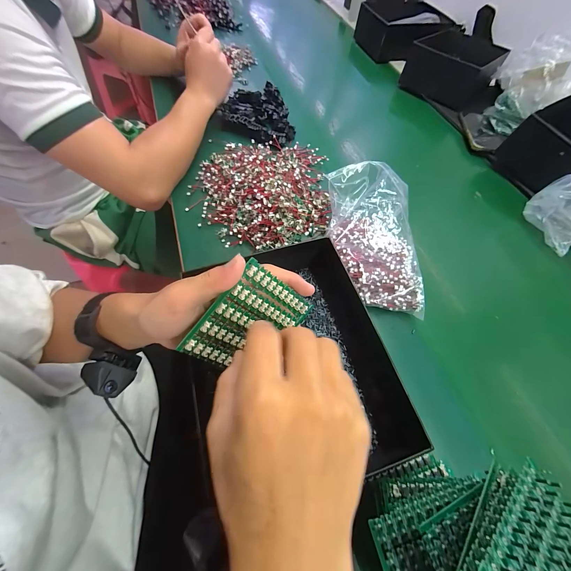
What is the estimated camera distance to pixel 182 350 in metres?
0.194

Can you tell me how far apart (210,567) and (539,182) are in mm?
773

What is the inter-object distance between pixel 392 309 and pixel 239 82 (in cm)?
67.1

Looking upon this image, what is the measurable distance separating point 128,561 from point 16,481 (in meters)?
0.196

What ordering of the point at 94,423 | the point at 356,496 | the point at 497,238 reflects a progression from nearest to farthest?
1. the point at 356,496
2. the point at 94,423
3. the point at 497,238

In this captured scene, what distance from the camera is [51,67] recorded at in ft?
1.094

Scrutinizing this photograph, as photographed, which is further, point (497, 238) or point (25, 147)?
point (497, 238)

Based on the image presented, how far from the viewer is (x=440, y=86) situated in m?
0.667

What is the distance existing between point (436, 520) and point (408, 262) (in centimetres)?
27.9

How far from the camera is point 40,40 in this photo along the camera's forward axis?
0.322m

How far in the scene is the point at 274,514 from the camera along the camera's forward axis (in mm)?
109

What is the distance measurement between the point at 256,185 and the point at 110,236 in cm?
39.0

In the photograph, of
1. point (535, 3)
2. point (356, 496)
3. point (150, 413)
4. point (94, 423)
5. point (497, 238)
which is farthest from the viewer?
point (535, 3)

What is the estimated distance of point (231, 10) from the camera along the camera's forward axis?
813mm

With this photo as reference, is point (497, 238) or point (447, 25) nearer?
point (497, 238)

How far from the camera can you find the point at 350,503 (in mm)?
125

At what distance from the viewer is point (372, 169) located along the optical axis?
0.401 meters

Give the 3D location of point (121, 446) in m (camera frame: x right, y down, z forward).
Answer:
(-0.239, 0.235, 0.379)

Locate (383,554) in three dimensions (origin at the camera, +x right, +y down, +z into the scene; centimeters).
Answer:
(6.5, 17.7, 17.2)

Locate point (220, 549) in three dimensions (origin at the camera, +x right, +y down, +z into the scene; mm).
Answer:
(-39, 158, 156)

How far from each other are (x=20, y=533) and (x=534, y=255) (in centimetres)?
75.7

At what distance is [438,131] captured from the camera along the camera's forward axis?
26.66 inches

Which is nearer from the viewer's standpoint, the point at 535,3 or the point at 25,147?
the point at 25,147
